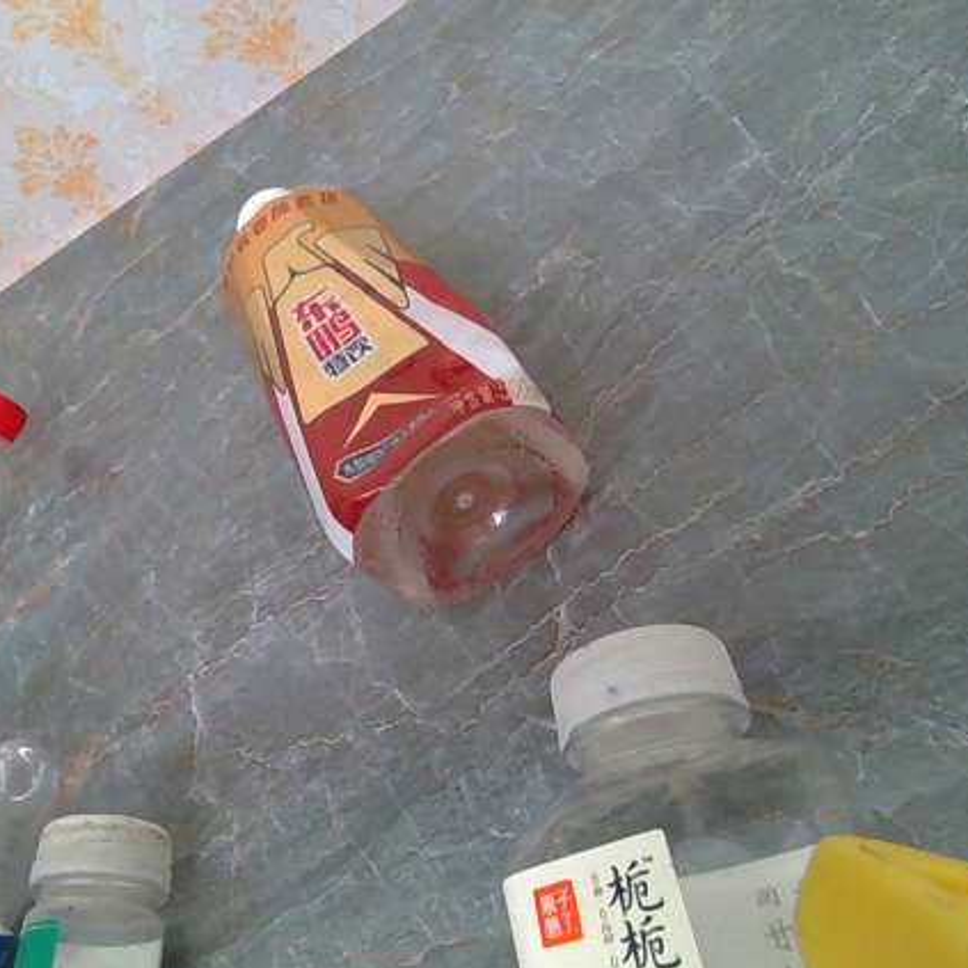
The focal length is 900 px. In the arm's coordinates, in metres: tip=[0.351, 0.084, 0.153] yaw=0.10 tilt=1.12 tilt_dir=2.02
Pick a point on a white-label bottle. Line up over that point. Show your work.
White-label bottle: at (669, 916)
Going straight down, the gripper lands at: (646, 959)
Gap right in the picture ~ 0.006 m
Gap up in the picture ~ 0.006 m
Picture right, in the arm's axes = (cos(yaw), sin(yaw)) = (cos(0.10), sin(0.10)) = (0.995, 0.100)
Picture up, in the arm's axes = (-sin(yaw), cos(yaw)) = (-0.100, 0.995)
Move = gap right * picture right + gap up * picture up = 0.006 * (0.995, 0.100) + 0.006 * (-0.100, 0.995) = (0.005, 0.007) m
Goal = tip + move = (0.351, 0.084) + (0.005, 0.007) = (0.356, 0.091) m
Length of the move = sqrt(0.005**2 + 0.007**2) = 0.009 m
Lined up already (within 0.02 m)? 0.009 < 0.02, so yes
